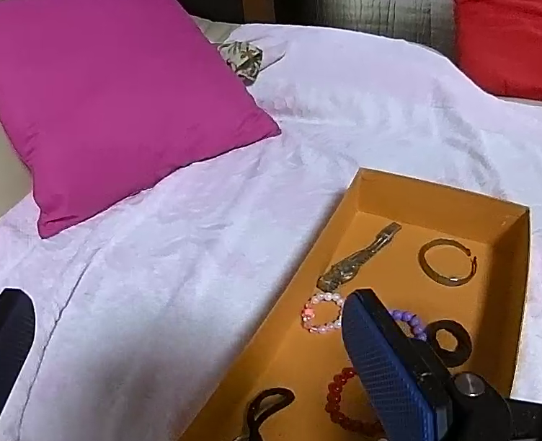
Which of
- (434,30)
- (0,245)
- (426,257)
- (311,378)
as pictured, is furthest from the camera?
(434,30)

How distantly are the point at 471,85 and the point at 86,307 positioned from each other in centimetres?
75.9

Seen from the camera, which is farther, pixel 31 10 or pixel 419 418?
pixel 31 10

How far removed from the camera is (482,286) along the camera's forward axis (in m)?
0.413

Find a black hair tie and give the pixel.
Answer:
(262, 416)

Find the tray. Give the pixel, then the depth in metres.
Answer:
(520, 278), 0.357 metres

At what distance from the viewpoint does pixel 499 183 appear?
542 millimetres

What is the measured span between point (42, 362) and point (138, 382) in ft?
0.360

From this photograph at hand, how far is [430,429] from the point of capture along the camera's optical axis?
0.077 m

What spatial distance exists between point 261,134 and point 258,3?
1.701ft

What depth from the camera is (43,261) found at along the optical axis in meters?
0.484

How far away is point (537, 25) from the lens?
32.75 inches

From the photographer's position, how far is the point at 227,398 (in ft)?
1.027

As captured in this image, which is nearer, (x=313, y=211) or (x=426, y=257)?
(x=426, y=257)

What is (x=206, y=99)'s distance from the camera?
0.628 metres

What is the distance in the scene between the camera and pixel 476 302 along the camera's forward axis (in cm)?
39.9

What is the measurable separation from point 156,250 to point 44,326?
153 mm

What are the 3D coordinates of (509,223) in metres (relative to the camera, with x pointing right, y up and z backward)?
(0.260, -0.009, -0.429)

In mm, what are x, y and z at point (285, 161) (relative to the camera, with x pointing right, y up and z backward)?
(22, 83, -625)
